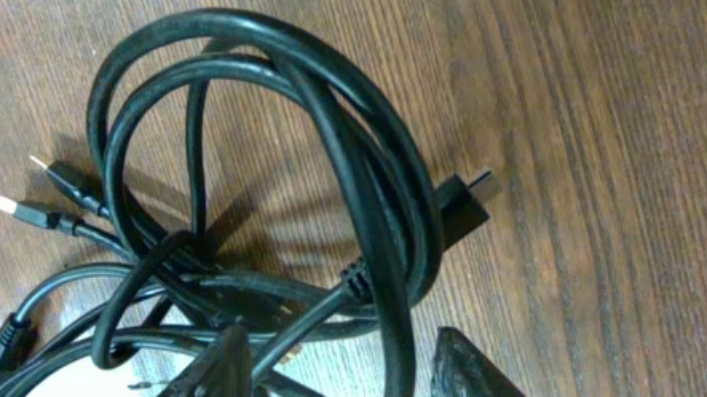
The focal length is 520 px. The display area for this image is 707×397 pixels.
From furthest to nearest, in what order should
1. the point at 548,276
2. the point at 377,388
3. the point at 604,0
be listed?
1. the point at 377,388
2. the point at 548,276
3. the point at 604,0

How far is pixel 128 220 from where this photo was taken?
182 millimetres

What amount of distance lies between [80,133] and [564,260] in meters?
0.193

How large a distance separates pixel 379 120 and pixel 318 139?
9.1cm

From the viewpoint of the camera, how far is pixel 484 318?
185 mm

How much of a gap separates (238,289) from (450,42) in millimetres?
114

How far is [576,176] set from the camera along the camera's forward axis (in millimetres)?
167

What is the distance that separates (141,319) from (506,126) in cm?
16.5

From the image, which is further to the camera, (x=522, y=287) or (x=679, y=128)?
(x=522, y=287)

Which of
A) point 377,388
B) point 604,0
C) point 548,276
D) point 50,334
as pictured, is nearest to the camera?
point 604,0

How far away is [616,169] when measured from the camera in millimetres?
164

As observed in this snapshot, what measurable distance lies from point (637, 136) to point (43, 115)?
0.226 metres

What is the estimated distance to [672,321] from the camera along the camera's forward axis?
0.557 feet

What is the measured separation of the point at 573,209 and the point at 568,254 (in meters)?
0.015

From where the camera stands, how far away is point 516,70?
0.538 ft

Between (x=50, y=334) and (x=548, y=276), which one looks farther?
(x=50, y=334)

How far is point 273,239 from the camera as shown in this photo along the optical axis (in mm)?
199

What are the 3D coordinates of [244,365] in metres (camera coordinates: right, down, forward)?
(-0.019, 0.029, 0.092)

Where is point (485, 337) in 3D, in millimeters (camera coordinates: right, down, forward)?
(47, 49, 187)

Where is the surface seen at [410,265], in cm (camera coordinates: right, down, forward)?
(1.2, 1.4, 11.4)

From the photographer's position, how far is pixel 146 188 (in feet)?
0.686

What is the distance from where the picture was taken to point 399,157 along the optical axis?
3.96 inches
